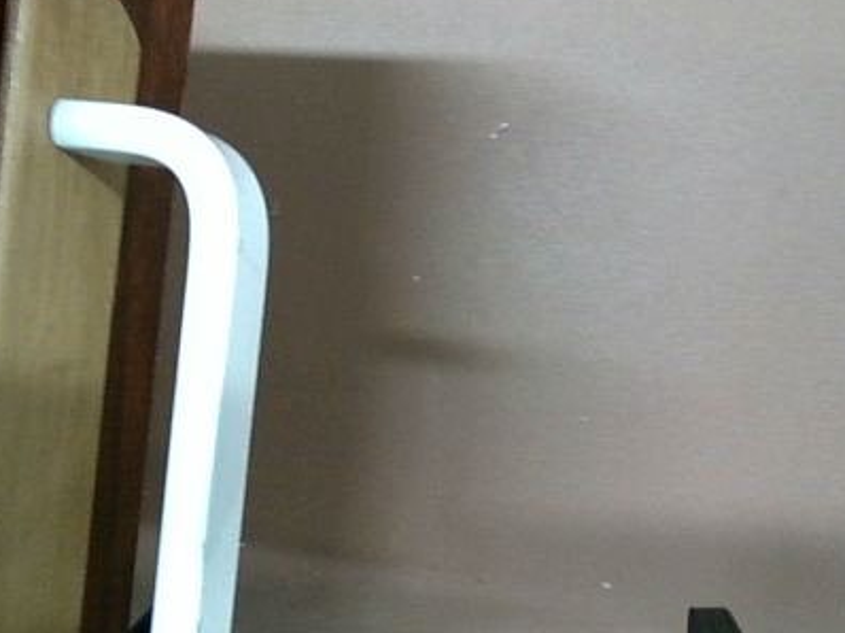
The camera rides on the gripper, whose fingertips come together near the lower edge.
### Please report the distance between the lens and the handle bar at (211,438). Give it in centimeters.
11.2 centimeters

### The handle bar at (211,438), left of the hand or right of it?
left

### Teleop check: in the wrist view, should I jog up or down to line up with the handle bar at (211,438), and how far in centimeters?
up by 5.0 centimeters

